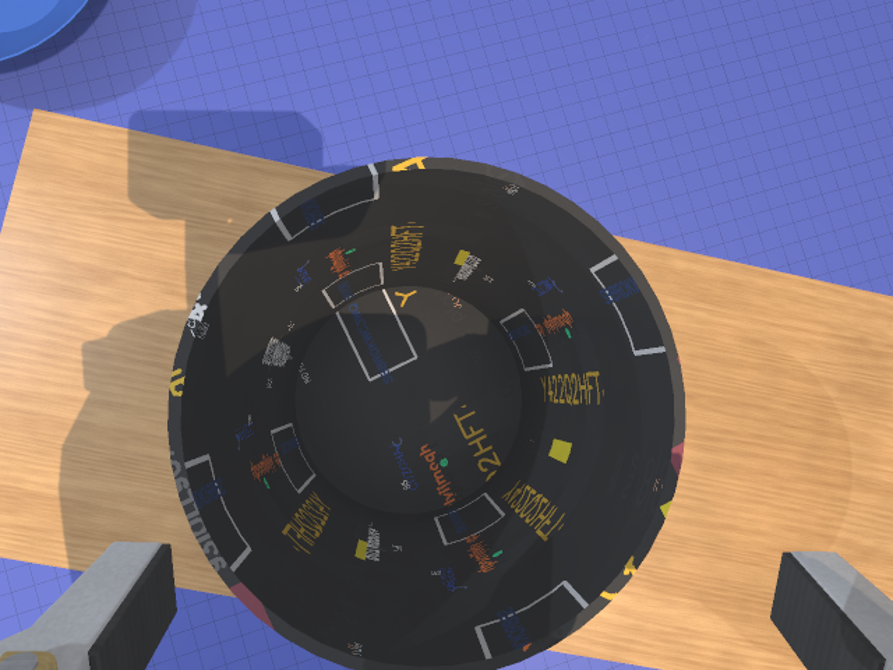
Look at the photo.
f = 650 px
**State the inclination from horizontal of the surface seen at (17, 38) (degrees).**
39°

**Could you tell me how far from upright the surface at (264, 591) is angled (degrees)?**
0°

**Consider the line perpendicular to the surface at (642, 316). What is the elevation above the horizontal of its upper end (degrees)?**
0°

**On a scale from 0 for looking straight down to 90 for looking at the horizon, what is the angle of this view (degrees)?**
7°

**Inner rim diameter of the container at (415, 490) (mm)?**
121 millimetres

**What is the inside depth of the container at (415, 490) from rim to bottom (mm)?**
177 millimetres

